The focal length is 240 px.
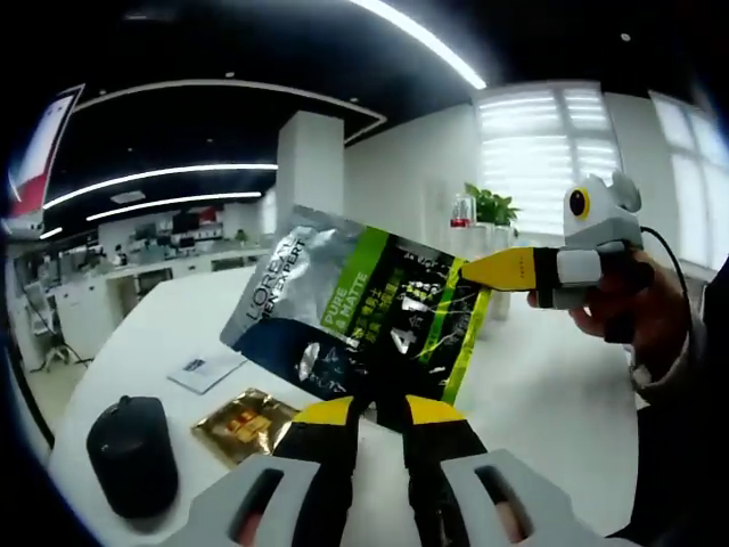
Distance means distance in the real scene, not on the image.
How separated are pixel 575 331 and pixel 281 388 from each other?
33.3 cm

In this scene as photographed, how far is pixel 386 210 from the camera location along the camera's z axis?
329.2cm

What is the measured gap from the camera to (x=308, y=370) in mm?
135

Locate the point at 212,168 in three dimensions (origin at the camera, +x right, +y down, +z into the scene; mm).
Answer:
(-3006, -2209, 3278)

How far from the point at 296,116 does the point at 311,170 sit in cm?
79.5

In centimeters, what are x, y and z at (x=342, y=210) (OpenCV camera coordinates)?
(-42.5, -98.8, 293.4)

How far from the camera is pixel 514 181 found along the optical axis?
6.634 feet

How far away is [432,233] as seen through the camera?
0.265m

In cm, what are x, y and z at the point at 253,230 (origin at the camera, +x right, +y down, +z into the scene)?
(-296.1, -138.9, 519.6)

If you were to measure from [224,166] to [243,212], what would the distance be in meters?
1.701

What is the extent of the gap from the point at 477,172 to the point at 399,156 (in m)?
1.187

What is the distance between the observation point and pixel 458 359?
0.129m

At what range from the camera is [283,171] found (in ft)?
8.857

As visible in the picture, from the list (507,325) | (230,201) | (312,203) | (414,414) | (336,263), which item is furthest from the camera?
(230,201)

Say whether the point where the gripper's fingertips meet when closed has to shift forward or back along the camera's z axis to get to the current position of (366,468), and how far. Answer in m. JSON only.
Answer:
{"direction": "back", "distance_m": 0.029}

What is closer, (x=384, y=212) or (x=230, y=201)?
(x=384, y=212)

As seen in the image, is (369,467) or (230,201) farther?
(230,201)

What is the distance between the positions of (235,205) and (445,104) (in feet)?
16.240

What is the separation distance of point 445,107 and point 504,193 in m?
1.431

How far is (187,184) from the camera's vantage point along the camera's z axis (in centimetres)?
372.5

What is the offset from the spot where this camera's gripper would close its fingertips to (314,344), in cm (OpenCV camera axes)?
(-3.4, -1.6, 1.5)

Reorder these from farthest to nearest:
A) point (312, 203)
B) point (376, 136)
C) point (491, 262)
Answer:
point (376, 136)
point (312, 203)
point (491, 262)

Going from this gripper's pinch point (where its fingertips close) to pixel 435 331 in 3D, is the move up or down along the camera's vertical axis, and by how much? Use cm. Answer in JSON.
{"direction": "up", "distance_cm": 2.6}

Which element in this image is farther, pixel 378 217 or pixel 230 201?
pixel 230 201

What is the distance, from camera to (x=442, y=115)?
7.789 ft

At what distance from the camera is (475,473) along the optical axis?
0.048 m

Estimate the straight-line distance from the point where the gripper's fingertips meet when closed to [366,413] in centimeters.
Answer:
2.1
